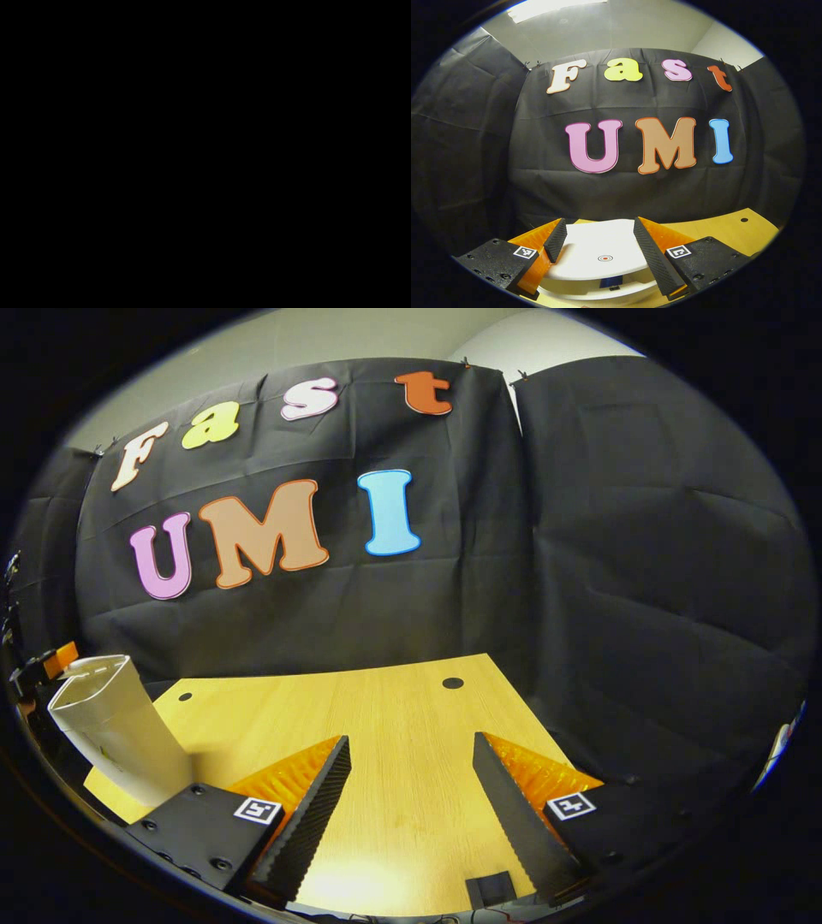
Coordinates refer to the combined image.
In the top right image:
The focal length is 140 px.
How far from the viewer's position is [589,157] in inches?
26.49

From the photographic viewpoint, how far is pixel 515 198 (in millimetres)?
666

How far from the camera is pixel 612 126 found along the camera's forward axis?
64.4 centimetres

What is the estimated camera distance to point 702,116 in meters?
0.60

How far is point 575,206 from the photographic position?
69.6 centimetres

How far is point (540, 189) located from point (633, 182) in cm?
54.1

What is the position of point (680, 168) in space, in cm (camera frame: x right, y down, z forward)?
(33.2, 8.1, 63.6)

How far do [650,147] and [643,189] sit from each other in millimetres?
238

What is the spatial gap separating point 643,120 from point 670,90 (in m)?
0.27

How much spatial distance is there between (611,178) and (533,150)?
19.41 inches

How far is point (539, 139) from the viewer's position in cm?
69.4

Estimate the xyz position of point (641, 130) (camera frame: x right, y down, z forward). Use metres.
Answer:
(0.121, -0.124, 0.621)

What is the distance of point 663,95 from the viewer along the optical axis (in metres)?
0.63

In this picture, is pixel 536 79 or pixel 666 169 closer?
pixel 666 169

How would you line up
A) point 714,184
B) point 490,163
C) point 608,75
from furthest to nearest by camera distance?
point 608,75 > point 714,184 > point 490,163

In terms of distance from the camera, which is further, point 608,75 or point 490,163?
point 608,75

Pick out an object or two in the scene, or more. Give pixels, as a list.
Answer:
- blue pop can [610,281]

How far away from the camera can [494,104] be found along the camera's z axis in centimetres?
45.4
